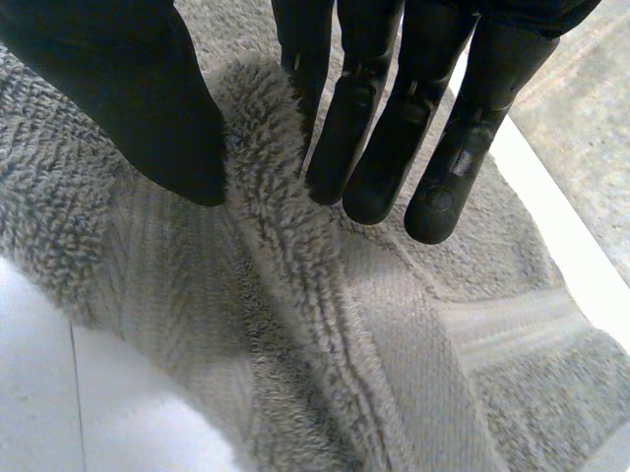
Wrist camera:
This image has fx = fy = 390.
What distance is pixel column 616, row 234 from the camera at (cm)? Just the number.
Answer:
45.2
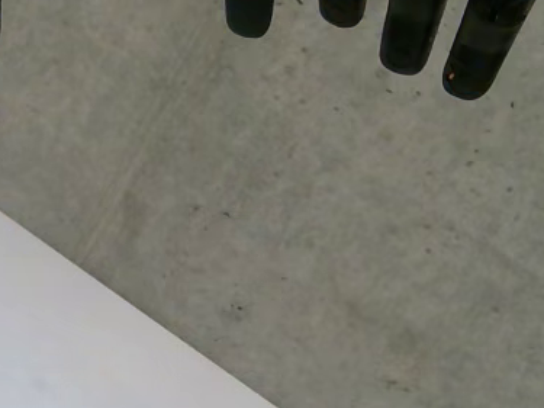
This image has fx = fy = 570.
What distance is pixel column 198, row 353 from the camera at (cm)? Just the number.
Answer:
71.2
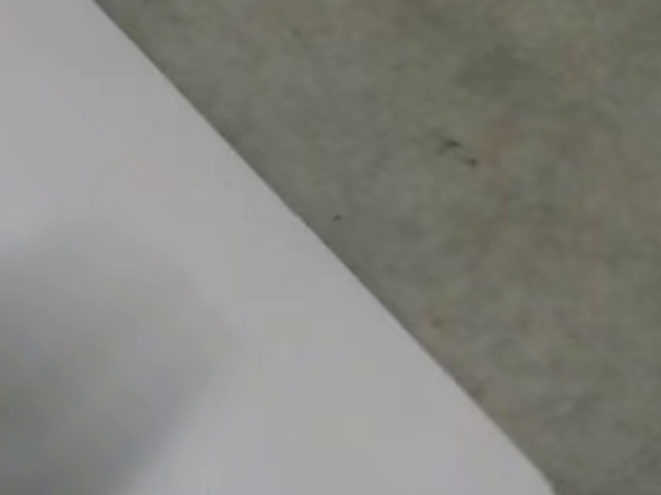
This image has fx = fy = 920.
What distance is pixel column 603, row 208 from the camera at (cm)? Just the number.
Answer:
58.4
